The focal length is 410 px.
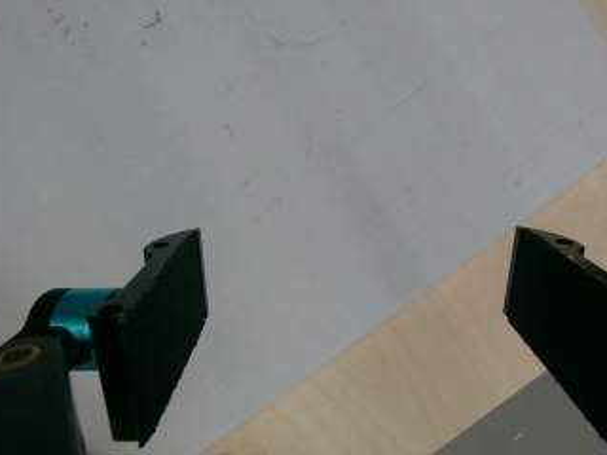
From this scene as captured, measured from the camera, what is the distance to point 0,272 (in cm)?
31.2

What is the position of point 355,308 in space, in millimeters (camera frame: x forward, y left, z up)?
(312, -40, -61)

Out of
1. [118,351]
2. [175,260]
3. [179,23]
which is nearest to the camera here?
[118,351]

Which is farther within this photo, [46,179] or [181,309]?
[46,179]

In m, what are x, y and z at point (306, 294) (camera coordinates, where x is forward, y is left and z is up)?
(0.312, -0.002, -0.051)

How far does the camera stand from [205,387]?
12.40 inches

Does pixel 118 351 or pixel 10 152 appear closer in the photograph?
pixel 118 351

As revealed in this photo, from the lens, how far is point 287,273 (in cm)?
31.1

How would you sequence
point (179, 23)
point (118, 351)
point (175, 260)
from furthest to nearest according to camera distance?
point (179, 23)
point (175, 260)
point (118, 351)

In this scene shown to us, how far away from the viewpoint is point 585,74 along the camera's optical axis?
0.305 meters

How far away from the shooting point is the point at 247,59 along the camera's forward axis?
0.305 m

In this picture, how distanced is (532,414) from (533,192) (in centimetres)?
64.3

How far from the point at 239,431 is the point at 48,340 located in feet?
0.970

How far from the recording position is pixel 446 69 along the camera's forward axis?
0.304 meters

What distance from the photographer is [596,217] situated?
32.8 centimetres

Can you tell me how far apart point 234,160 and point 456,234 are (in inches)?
6.92

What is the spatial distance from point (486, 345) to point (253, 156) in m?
0.237

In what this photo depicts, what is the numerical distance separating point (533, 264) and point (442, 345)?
0.843 ft

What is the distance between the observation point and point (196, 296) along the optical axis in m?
0.101

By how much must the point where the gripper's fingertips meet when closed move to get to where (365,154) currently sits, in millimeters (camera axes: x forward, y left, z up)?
(195, -35, 61)

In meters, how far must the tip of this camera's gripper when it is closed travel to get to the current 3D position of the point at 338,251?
0.199

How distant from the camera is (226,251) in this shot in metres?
0.310

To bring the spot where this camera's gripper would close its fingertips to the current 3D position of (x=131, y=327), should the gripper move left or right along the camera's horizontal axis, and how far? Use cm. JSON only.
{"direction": "left", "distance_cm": 4.0}

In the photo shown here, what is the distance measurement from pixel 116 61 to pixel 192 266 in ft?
0.886

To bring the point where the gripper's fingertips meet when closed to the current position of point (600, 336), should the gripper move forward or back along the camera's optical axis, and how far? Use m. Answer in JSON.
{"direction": "back", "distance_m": 0.041}

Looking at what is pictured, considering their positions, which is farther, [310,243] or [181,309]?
[310,243]

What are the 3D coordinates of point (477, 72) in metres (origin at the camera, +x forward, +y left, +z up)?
(0.304, -0.130, 0.116)
